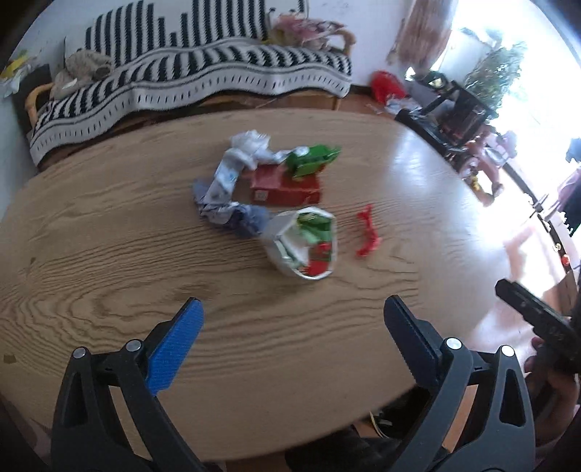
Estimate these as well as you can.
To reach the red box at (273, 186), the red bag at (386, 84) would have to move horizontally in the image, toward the left.
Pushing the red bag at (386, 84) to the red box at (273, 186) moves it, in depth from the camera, closer
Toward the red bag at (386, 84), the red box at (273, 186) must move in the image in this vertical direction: up.
